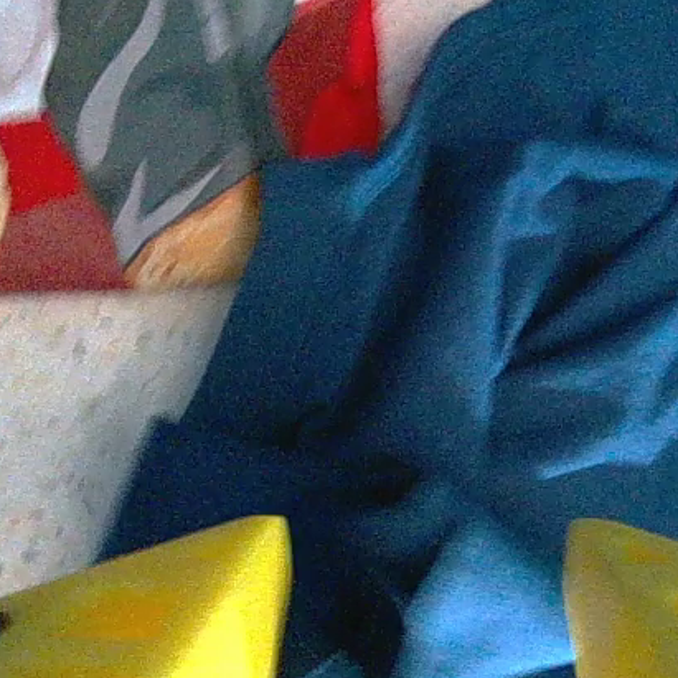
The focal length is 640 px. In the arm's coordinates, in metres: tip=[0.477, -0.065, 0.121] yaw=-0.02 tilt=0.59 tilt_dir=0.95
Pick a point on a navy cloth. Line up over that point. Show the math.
Navy cloth: pixel (627, 284)
Where the gripper would land: (310, 437)
Offset right in the picture ~ 0.104 m
Offset up in the picture ~ 0.045 m
Picture right, in the arm's axes = (cos(yaw), sin(yaw)) = (cos(-0.02), sin(-0.02)) = (1.000, -0.020)
Picture up, in the arm's axes = (-sin(yaw), cos(yaw)) = (0.020, 1.000)
Move = offset right * picture right + offset up * picture up = 0.104 * (1.000, -0.020) + 0.045 * (0.020, 1.000) = (0.105, 0.043) m
New position = tip + move = (0.477, -0.065) + (0.105, 0.043) = (0.582, -0.022) m
Distance to move = sqrt(0.105**2 + 0.043**2) = 0.113 m
Lined up already (within 0.02 m)? 0.113 >= 0.02, so no
